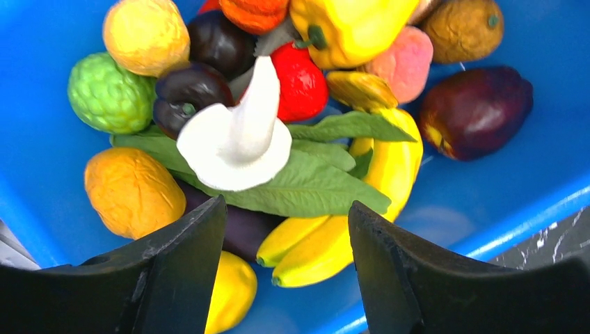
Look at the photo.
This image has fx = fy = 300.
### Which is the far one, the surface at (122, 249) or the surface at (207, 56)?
surface at (207, 56)

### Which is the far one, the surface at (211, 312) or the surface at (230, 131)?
surface at (211, 312)

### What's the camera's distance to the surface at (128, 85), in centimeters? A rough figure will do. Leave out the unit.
24

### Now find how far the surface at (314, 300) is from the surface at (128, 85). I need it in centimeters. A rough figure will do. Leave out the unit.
22

